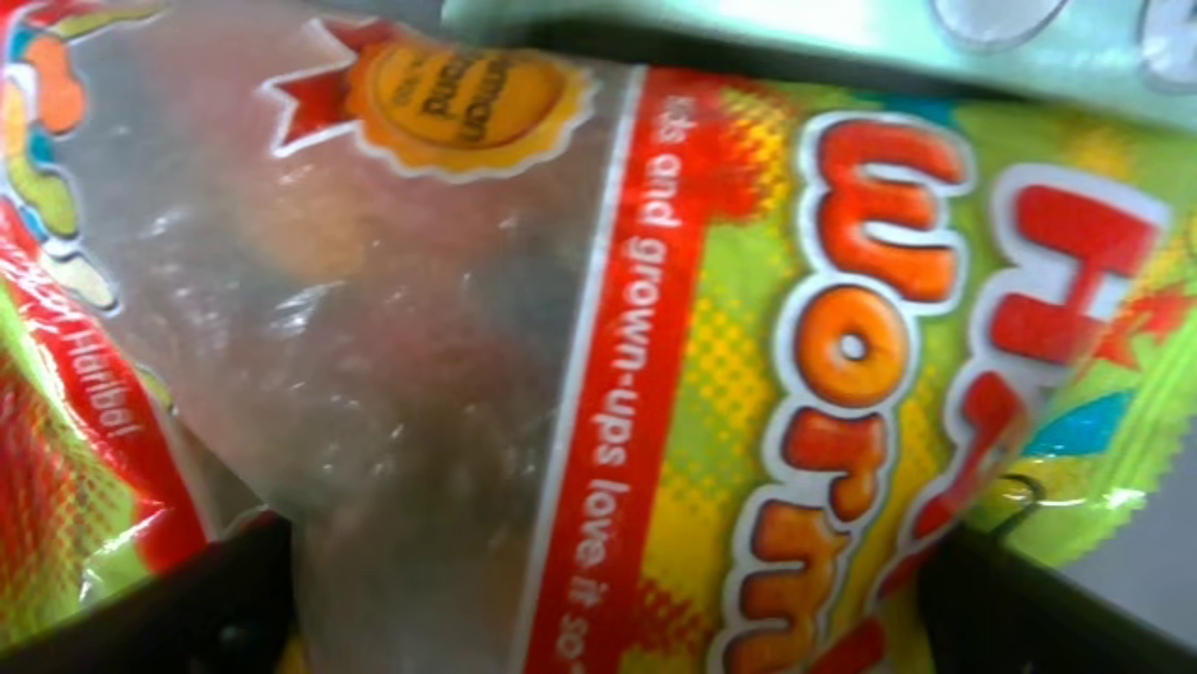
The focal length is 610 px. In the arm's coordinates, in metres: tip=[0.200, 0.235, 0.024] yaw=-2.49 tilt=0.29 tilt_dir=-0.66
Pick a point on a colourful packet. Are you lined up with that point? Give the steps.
Colourful packet: pixel (625, 330)
Spot straight below the gripper: (596, 555)
Gap right in the image ≈ 0.005 m
Gap up in the image ≈ 0.040 m
Image right, in the arm's axes = (cos(yaw), sin(yaw)) = (cos(-2.49), sin(-2.49)) = (-0.795, -0.606)
Image up, in the arm's axes = (-sin(yaw), cos(yaw)) = (0.606, -0.795)
Move = gap right × image right + gap up × image up = 0.005 × (-0.795, -0.606) + 0.040 × (0.606, -0.795) = (0.020, -0.035) m
Goal = tip + move = (0.200, 0.235) + (0.020, -0.035) = (0.220, 0.200) m
Length of the move = √(0.020² + (-0.035)²) = 0.040 m
Lined up (within 0.02 m)? 0.040 ≥ 0.02, so no
